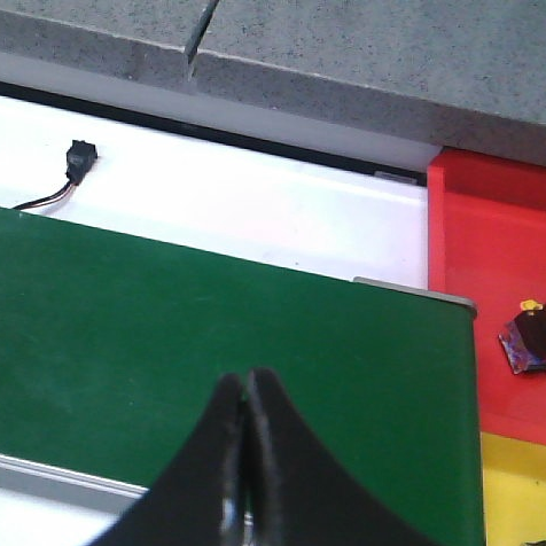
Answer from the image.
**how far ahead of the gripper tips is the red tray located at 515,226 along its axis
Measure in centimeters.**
36.7 cm.

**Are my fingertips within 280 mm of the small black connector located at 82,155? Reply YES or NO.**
NO

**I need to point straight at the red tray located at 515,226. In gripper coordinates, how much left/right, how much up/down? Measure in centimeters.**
The gripper should go 23.6 cm right and 7.1 cm down.

